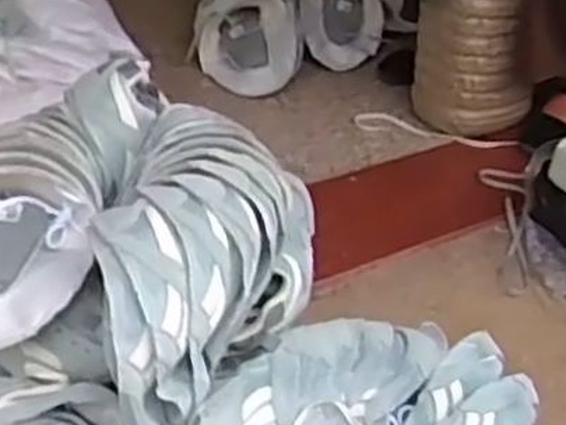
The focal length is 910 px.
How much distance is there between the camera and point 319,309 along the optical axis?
1201 millimetres

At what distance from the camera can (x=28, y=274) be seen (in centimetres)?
84.7

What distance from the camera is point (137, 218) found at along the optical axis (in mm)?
828

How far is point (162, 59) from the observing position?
1.739m

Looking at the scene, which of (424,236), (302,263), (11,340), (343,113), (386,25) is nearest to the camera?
(11,340)

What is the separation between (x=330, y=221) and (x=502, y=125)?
0.370m

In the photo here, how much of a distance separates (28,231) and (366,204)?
1.942 ft

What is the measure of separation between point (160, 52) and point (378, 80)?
421 millimetres

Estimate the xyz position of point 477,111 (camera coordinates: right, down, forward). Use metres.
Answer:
(0.319, -0.167, 1.477)

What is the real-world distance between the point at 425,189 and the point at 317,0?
0.577m

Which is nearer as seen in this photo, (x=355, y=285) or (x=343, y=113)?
(x=355, y=285)

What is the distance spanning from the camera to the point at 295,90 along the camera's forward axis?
1.657 metres

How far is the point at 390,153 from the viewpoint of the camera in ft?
4.839

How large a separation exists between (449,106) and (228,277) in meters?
0.780

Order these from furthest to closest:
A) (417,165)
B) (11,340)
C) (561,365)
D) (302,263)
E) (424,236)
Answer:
1. (417,165)
2. (424,236)
3. (561,365)
4. (302,263)
5. (11,340)

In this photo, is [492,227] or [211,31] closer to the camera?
[492,227]

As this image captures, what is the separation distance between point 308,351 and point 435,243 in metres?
0.414

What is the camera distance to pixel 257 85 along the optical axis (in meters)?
1.631

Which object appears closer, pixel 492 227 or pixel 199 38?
pixel 492 227

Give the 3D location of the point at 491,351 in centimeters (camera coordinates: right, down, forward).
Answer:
(22.8, 15.2, 97.4)

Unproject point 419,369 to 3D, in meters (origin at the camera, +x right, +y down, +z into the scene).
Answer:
(0.143, 0.164, 0.933)

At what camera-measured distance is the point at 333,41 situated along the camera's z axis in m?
1.793

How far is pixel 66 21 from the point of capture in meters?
1.406
